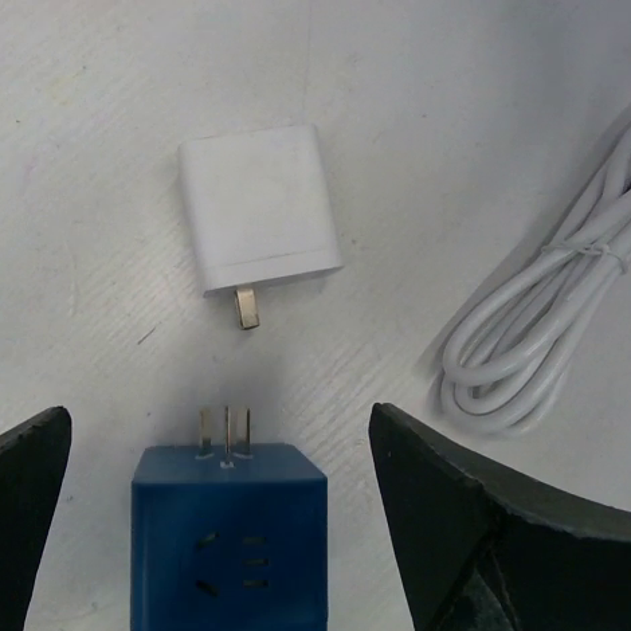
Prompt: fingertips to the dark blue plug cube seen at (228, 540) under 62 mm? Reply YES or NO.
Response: YES

